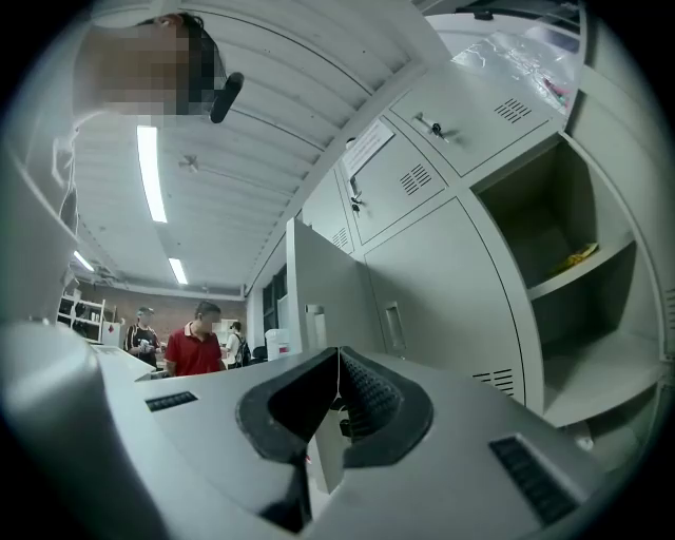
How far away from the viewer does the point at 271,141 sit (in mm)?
1279

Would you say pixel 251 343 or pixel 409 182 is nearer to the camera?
pixel 409 182

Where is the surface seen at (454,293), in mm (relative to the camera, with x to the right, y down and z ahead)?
(206, 44, 244)

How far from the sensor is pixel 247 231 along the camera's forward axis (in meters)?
2.392

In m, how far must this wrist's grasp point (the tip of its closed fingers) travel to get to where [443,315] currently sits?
0.249

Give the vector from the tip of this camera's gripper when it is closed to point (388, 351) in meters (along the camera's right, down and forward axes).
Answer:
(0.123, 0.135, 0.224)

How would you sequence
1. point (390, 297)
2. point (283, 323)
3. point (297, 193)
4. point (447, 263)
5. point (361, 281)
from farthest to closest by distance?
point (283, 323) > point (297, 193) > point (361, 281) > point (390, 297) > point (447, 263)

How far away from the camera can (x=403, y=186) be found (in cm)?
35.6

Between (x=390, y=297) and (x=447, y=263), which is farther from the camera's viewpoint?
(x=390, y=297)

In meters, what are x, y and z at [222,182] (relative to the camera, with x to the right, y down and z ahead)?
(-1.375, -1.027, 1.525)

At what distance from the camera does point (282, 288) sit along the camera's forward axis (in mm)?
3201

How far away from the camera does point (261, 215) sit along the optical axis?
2162mm

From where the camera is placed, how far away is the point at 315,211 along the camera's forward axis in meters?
0.701

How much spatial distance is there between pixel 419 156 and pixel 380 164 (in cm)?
13.2

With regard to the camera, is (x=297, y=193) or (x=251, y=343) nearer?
(x=297, y=193)

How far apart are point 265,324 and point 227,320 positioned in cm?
122.2

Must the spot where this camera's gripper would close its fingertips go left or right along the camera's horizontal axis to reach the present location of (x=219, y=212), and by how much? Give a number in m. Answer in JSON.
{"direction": "left", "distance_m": 1.659}

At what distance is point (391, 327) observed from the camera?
1.100ft

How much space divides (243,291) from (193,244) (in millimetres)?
2181

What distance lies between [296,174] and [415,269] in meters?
1.891

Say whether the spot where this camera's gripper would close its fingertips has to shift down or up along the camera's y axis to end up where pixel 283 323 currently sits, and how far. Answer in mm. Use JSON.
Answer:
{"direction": "down", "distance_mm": 971}

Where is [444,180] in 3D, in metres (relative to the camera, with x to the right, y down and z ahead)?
(0.225, -0.185, 0.273)

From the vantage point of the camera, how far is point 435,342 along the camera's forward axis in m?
0.255

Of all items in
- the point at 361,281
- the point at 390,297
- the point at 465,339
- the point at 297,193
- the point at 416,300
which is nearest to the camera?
the point at 465,339

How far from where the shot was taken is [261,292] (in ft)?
12.933

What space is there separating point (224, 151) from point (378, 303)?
1988 mm

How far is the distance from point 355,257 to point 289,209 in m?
1.940
